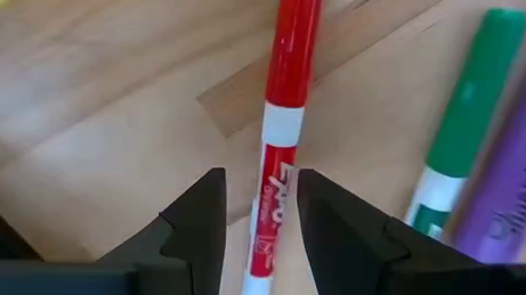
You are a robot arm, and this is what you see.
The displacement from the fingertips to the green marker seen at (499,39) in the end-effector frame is 5.8 centimetres to the right, 4.4 centimetres up and 0.1 centimetres back.
